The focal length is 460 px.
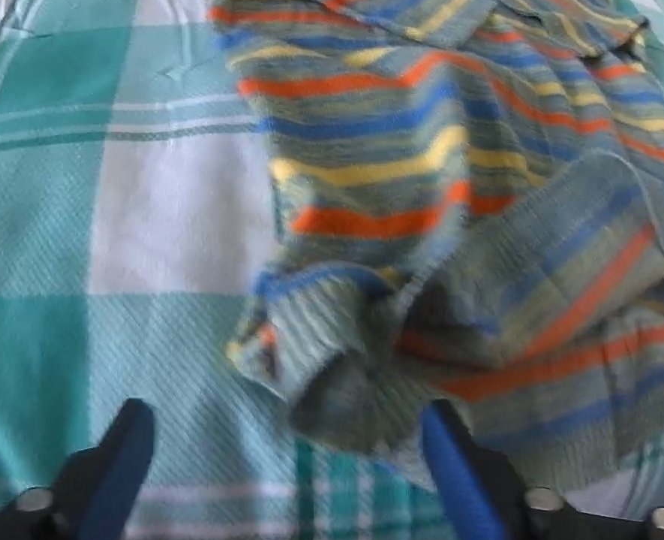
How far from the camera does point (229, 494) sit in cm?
14.9

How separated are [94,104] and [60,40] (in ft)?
0.220

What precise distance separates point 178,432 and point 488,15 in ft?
1.070

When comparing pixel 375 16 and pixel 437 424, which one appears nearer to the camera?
pixel 437 424

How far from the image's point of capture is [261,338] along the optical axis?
6.11 inches

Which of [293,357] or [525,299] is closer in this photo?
[293,357]

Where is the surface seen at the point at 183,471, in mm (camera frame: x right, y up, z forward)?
(-51, -71, 147)

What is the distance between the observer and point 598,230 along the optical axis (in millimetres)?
196

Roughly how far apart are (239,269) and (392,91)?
118 millimetres

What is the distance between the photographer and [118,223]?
0.171 metres

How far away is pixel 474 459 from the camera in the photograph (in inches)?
3.54

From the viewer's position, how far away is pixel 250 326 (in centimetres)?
16.2

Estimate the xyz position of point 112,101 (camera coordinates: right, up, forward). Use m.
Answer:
(-0.106, 0.084, 0.199)

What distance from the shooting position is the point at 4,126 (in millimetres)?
179

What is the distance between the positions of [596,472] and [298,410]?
14.3cm

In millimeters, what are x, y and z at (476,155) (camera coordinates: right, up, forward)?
(66, 52, 198)

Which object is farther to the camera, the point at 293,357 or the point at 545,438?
the point at 545,438

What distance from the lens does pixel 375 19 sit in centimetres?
25.1

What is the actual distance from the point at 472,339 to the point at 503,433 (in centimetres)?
4.3

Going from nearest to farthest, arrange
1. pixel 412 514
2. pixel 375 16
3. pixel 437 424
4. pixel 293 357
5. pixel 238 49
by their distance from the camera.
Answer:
pixel 437 424 < pixel 293 357 < pixel 412 514 < pixel 238 49 < pixel 375 16

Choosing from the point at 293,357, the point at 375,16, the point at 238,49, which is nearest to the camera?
the point at 293,357

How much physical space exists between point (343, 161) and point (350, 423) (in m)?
0.105

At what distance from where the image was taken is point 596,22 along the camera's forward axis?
316mm
